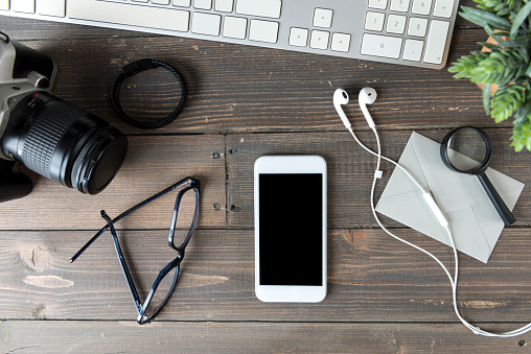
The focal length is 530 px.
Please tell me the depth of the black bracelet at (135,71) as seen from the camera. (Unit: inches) 19.1 inches
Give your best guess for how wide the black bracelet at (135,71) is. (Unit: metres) 0.068 metres
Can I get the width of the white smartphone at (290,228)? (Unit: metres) 0.067 metres
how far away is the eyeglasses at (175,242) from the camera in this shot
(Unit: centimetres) 50.1 centimetres
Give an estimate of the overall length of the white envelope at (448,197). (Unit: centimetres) 11.3 centimetres
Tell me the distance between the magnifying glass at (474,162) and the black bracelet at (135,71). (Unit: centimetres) 32.3 centimetres
